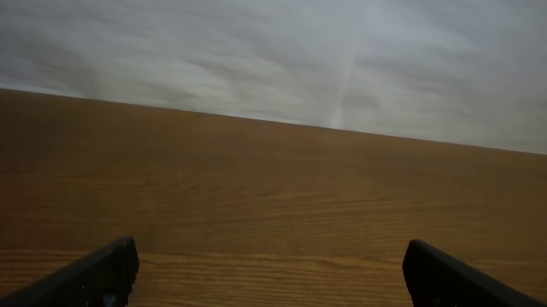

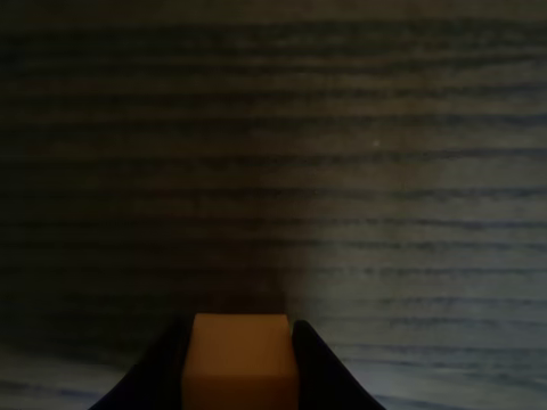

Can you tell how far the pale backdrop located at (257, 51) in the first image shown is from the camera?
about 569 millimetres

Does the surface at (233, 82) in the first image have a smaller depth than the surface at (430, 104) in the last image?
no

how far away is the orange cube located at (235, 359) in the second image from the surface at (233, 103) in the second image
about 62 millimetres

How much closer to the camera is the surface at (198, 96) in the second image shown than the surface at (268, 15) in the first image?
442 millimetres

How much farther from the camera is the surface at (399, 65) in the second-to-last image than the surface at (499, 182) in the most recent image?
502 millimetres

